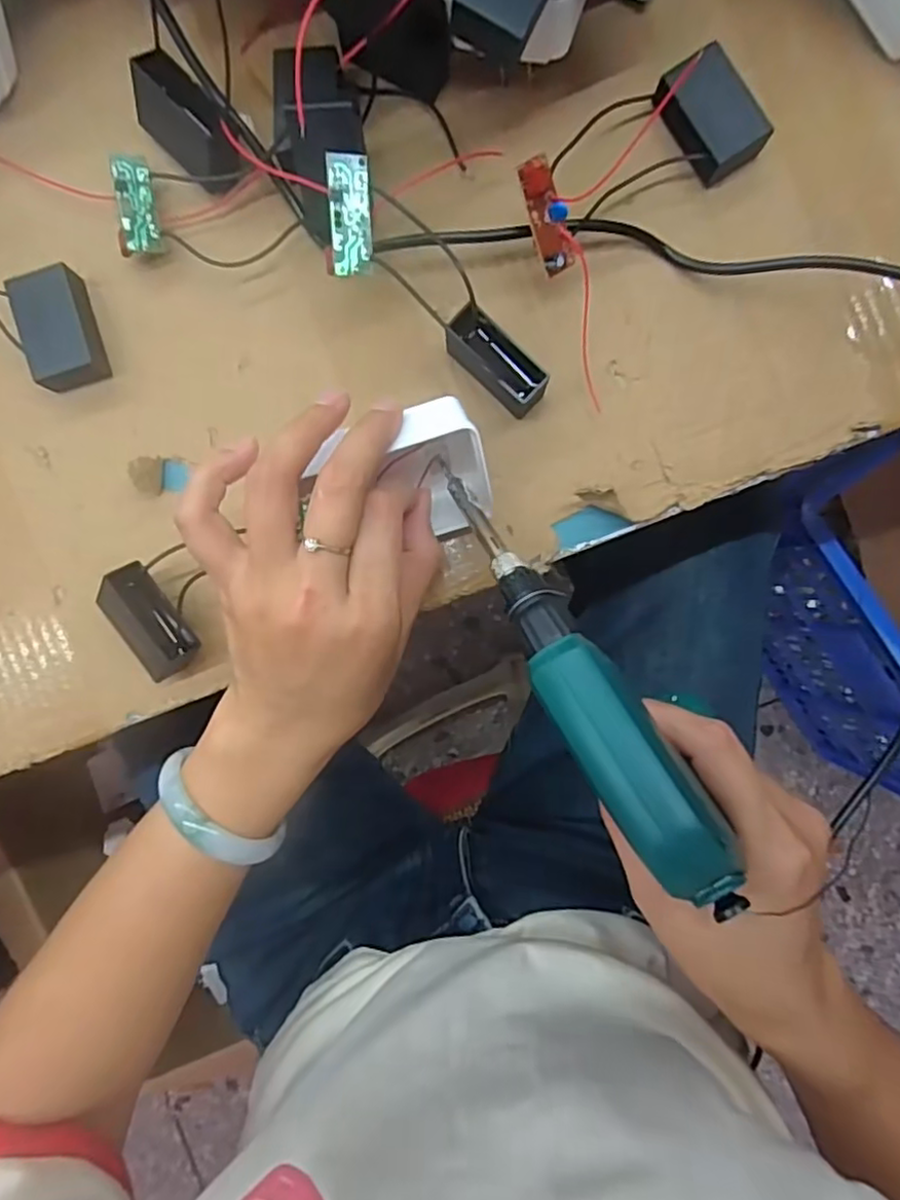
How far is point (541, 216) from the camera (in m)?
0.269
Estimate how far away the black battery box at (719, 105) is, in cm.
29.7
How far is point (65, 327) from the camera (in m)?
0.291
